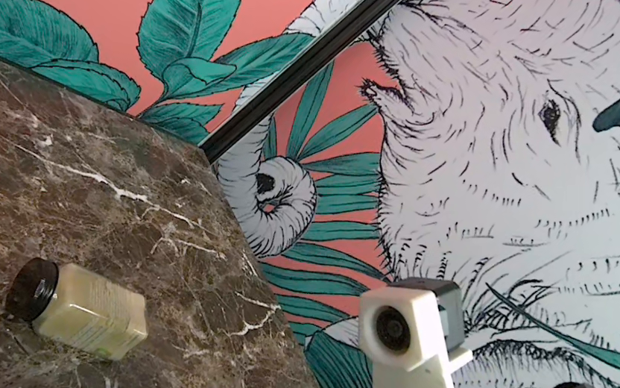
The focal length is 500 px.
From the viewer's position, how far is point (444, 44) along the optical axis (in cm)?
82.0

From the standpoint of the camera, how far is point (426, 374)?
0.241 metres

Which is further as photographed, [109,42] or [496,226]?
[496,226]

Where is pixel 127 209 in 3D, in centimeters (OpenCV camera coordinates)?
(-21.6, 1.6, 57.2)

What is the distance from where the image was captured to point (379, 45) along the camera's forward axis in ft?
2.830

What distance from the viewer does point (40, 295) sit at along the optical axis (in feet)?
1.141

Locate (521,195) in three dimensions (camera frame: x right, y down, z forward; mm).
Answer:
(294, 0, 740)

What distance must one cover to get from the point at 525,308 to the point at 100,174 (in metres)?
0.577

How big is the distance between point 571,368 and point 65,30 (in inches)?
29.69

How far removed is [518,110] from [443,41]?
0.158m

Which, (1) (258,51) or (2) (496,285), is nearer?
(2) (496,285)

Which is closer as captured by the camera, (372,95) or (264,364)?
(264,364)

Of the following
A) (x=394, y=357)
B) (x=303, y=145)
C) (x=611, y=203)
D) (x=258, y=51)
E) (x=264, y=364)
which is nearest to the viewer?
(x=394, y=357)

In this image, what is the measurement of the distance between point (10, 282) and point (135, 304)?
99 millimetres

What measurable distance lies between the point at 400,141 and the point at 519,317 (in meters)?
0.292

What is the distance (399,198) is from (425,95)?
0.524 ft

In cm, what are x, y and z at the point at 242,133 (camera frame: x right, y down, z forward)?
(-13.0, -10.8, 92.5)

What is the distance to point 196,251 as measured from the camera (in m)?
0.654

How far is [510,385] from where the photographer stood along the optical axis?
0.710m

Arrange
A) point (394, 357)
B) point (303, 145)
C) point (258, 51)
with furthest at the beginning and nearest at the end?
1. point (303, 145)
2. point (258, 51)
3. point (394, 357)

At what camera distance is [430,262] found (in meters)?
0.773

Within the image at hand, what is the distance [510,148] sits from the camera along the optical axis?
755mm

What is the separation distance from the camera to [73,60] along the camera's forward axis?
2.069 ft
